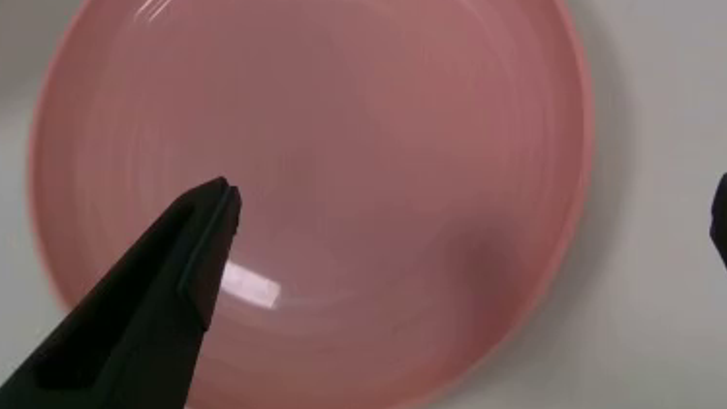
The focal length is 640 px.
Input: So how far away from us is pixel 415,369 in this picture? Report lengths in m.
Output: ~0.180 m
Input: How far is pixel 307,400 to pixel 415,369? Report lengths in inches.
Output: ~1.4 in
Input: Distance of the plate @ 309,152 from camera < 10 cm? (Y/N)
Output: N
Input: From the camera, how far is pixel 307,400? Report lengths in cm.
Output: ~18.9 cm
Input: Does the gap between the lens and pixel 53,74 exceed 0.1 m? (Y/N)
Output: Y
